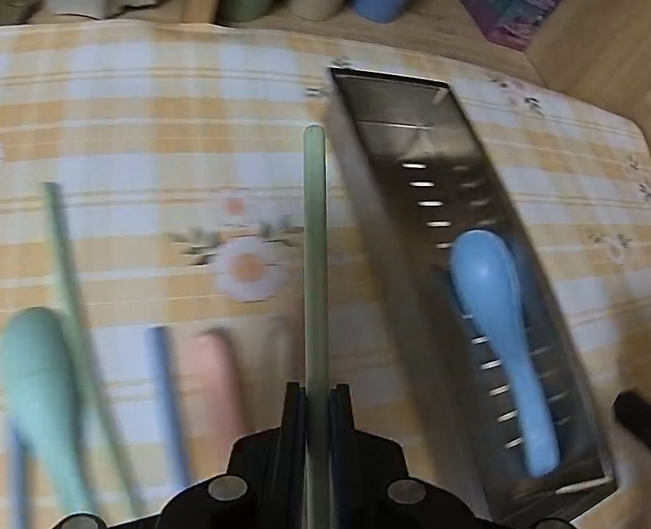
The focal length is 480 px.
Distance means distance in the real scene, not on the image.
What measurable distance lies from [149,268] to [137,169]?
0.062 metres

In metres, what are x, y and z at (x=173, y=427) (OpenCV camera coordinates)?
(-0.065, 0.070, 0.193)

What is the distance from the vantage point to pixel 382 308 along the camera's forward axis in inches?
10.16

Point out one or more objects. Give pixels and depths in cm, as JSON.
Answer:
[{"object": "pink spoon", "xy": [216, 378], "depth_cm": 21.1}, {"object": "green spoon", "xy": [41, 378], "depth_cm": 16.7}, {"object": "steel utensil tray", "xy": [396, 221], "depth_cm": 23.5}, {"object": "blue spoon", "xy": [498, 331], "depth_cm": 25.9}, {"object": "green chopstick", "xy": [315, 252], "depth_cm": 15.2}]

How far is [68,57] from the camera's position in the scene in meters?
0.273

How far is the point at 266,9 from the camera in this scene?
38.7 cm

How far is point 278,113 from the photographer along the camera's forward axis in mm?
305

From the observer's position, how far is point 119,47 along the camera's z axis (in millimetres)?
290

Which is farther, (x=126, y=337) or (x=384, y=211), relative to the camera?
(x=384, y=211)

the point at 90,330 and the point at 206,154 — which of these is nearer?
the point at 90,330

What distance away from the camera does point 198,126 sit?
27.9cm

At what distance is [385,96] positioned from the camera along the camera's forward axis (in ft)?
1.022

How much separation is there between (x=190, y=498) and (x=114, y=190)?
0.666 ft

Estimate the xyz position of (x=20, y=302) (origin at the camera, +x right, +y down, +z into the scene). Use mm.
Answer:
(-144, 18, 194)

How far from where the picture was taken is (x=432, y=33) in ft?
1.573

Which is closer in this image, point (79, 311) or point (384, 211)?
point (79, 311)

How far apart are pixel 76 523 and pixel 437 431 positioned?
0.181 meters

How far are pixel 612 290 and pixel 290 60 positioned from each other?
31.1 cm
